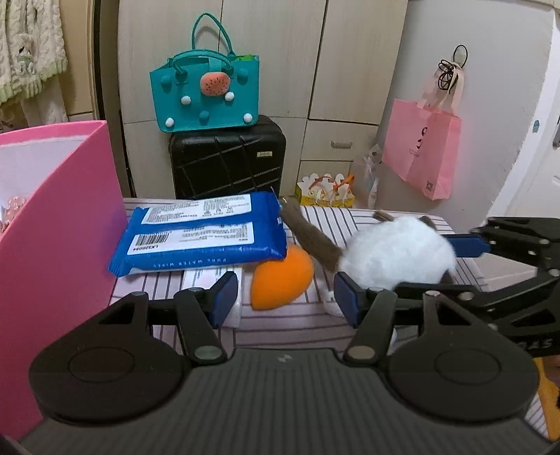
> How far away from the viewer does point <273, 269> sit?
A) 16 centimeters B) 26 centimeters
A
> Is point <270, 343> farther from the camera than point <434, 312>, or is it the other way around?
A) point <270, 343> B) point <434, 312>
A
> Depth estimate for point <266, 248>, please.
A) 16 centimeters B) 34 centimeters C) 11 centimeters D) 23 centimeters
A
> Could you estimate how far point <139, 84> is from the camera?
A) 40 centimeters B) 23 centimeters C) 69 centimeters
C
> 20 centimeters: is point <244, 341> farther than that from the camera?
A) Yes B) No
B
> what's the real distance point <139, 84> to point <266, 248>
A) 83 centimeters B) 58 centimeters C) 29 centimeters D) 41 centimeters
A
